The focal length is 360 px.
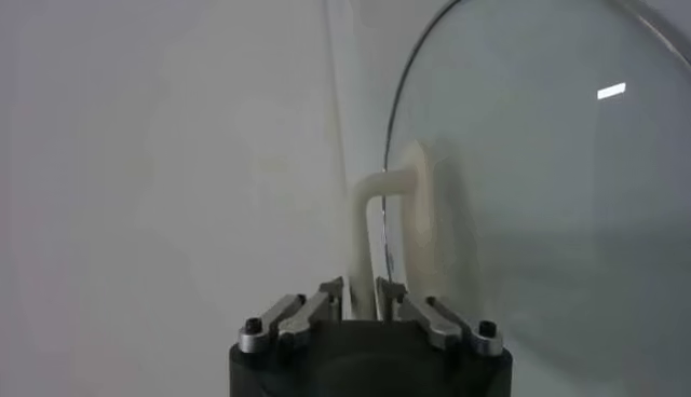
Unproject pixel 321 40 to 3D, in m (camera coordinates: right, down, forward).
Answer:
(-0.044, -0.268, 0.594)

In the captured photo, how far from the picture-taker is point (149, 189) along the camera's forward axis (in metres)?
0.519

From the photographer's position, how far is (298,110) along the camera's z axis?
580mm

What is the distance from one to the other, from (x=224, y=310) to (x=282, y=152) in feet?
0.832

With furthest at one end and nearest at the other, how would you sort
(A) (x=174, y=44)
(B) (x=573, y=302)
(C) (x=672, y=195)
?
1. (A) (x=174, y=44)
2. (B) (x=573, y=302)
3. (C) (x=672, y=195)

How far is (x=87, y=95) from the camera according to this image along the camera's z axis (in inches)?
20.39

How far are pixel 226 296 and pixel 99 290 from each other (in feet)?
0.557

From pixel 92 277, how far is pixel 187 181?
0.183 meters

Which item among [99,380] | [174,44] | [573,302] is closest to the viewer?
[573,302]

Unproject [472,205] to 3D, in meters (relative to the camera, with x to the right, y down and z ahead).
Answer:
(0.073, 0.003, 0.208)

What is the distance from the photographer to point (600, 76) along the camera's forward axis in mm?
121

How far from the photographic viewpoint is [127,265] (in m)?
0.500

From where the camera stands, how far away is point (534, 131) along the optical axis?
0.153 metres

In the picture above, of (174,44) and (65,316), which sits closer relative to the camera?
(65,316)

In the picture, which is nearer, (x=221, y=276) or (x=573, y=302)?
(x=573, y=302)

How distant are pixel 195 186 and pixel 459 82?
1.448 feet

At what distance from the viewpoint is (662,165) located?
10.6 cm

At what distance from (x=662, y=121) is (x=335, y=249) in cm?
48.3

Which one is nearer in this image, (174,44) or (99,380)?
(99,380)

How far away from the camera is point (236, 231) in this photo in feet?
1.760

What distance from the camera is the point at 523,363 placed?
0.581ft

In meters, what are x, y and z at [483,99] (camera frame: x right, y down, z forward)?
(0.072, -0.053, 0.186)

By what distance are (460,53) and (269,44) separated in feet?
1.515
